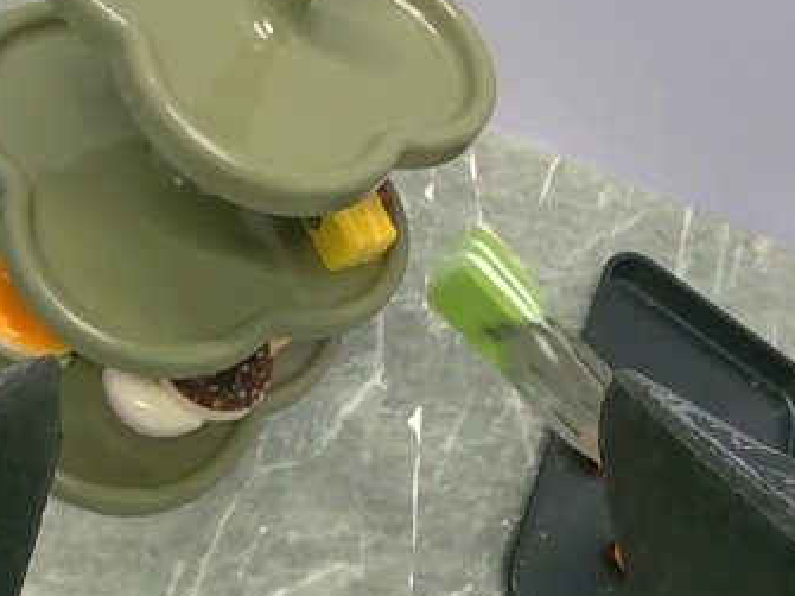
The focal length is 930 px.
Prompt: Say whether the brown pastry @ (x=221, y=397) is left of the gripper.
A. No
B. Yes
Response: B. Yes

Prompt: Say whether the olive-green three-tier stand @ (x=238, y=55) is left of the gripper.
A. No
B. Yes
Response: B. Yes

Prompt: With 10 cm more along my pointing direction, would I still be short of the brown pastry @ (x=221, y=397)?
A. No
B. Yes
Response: B. Yes

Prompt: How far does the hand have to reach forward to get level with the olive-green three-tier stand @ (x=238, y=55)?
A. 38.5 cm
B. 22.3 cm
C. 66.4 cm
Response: B. 22.3 cm

